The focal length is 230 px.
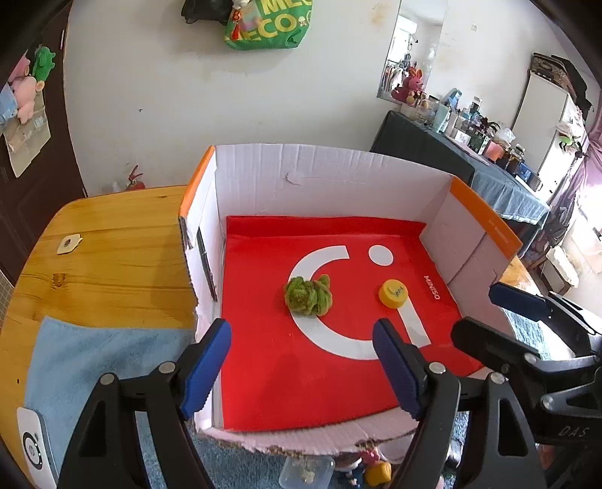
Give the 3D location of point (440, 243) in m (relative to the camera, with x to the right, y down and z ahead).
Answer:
(0.181, -0.024, 0.263)

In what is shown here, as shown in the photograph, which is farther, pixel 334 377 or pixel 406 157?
pixel 406 157

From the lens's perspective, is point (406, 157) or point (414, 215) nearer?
point (414, 215)

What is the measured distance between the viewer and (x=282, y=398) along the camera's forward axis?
14.6cm

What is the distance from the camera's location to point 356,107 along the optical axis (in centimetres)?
99.0

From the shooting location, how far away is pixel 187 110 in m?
0.84

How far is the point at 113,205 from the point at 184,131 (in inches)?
35.34

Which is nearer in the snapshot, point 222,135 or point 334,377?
point 334,377

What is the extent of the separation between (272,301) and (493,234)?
23.4 cm

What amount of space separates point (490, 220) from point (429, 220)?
0.10 meters

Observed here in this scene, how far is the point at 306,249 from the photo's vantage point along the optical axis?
25.2 centimetres

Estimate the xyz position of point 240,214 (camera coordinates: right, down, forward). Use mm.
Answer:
(-63, -49, 232)

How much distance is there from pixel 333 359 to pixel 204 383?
0.12 meters

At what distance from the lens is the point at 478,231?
19.9 centimetres

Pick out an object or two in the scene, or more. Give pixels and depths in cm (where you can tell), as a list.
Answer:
- white cardboard box [331, 177]: 22.2 cm
- blue towel [87, 361]
- yellow bottle cap [393, 292]: 21.5 cm
- clear container [307, 472]

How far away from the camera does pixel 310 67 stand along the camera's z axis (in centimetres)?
79.6

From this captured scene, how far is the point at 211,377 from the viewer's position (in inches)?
3.22

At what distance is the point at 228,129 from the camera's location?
97.4 centimetres
